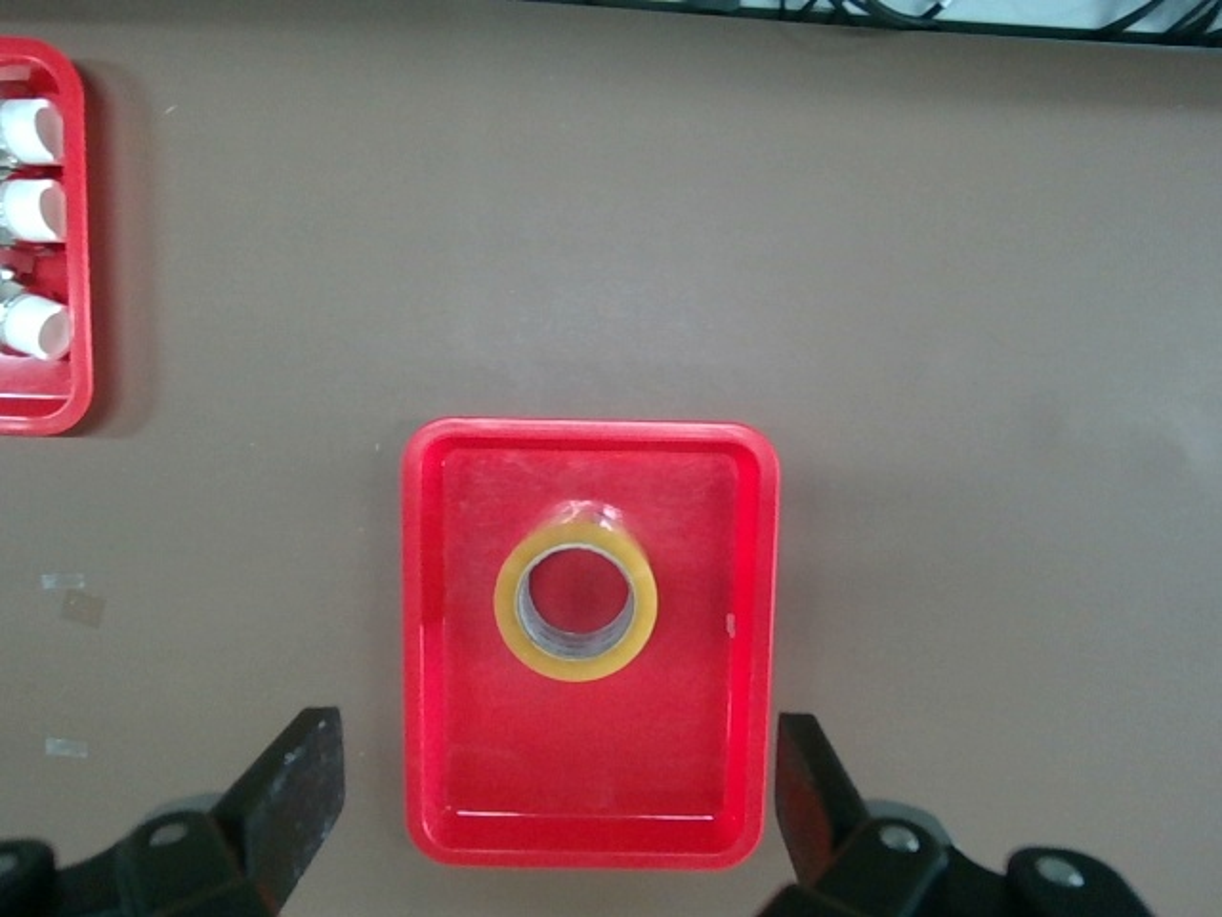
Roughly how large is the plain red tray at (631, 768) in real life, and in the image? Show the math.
Physical span: about 33.0 cm
Opposite edges: (584, 866), (591, 423)
Span in the image = sqrt((591 - 584)^2 + (866 - 423)^2) = 443 px
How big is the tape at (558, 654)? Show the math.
Physical span: about 11.2 cm
Opposite edges: (497, 623), (653, 579)
Span in the image = sqrt((653 - 497)^2 + (623 - 579)^2) = 162 px
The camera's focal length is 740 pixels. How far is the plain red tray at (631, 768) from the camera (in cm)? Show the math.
Depth = focal length * physical span / span in the image = 740 * 33.0 / 443 = 55.1 cm
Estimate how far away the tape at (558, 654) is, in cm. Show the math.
Depth = focal length * physical span / span in the image = 740 * 11.2 / 162 = 51.2 cm
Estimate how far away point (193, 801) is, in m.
0.575
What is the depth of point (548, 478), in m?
0.550
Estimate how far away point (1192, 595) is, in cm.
56.1
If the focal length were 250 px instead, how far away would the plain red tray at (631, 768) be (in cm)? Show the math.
Depth = focal length * physical span / span in the image = 250 * 33.0 / 443 = 18.6 cm
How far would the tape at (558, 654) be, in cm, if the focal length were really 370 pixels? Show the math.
Depth = focal length * physical span / span in the image = 370 * 11.2 / 162 = 25.6 cm
